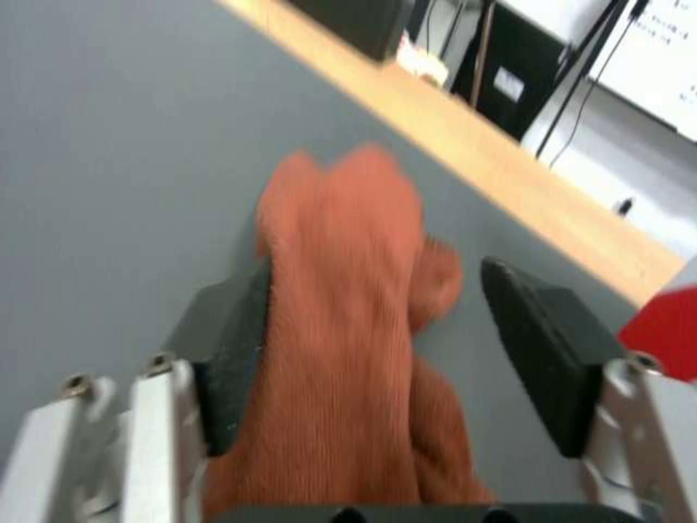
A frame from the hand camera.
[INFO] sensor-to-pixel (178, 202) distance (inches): 8.2
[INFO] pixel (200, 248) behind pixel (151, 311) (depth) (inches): 1.4
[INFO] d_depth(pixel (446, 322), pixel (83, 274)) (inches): 3.1
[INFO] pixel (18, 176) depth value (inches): 6.9
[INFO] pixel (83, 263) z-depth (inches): 6.2
